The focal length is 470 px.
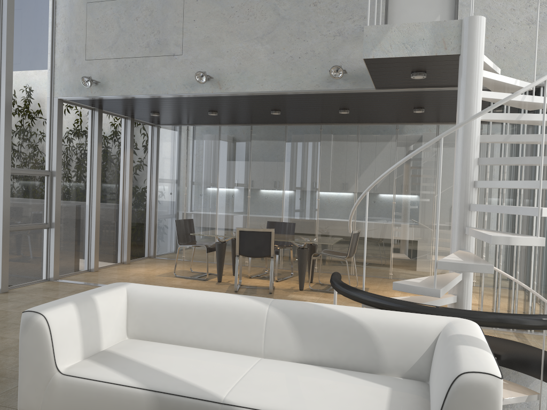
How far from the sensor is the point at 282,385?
258 centimetres

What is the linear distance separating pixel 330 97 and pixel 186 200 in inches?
167

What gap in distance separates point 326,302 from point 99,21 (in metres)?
5.02

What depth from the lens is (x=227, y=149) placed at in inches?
359

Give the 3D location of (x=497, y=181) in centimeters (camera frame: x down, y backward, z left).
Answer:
(-19, -388, -183)

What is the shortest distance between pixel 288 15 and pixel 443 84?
2080mm

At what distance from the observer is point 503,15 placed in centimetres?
516

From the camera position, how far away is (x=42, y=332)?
271 cm

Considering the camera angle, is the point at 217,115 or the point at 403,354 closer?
the point at 403,354

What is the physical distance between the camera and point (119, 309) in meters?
3.31

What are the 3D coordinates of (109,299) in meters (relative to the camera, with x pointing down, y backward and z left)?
(0.65, -3.25, 1.12)

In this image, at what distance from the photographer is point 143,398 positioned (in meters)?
2.52

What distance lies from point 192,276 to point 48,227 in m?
2.30

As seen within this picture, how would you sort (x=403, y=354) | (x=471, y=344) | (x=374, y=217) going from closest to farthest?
(x=471, y=344)
(x=403, y=354)
(x=374, y=217)

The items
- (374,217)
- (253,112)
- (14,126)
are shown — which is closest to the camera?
(14,126)

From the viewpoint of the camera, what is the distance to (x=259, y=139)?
29.2ft

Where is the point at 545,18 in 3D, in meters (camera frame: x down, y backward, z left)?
(-1.98, -5.04, -2.89)

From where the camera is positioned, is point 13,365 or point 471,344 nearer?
point 471,344

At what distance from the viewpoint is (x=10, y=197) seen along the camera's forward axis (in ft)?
20.8

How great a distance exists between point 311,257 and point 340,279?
2828mm

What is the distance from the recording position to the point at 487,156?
5426mm

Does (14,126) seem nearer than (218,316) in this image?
No

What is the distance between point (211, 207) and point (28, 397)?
21.6 ft
